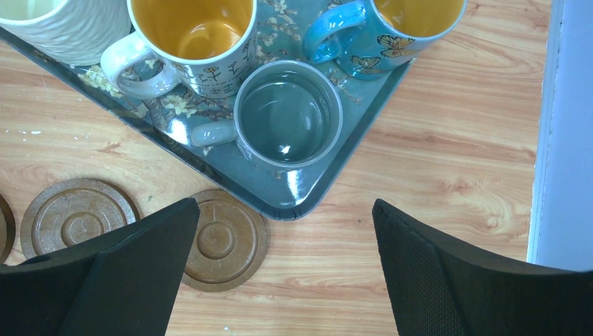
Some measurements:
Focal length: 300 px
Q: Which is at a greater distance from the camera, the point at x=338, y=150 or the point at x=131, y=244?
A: the point at x=338, y=150
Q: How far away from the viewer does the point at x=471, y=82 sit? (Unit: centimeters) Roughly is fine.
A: 37 centimetres
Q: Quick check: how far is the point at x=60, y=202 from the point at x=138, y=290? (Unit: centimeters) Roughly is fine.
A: 28 centimetres
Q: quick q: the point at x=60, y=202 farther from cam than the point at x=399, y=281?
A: yep
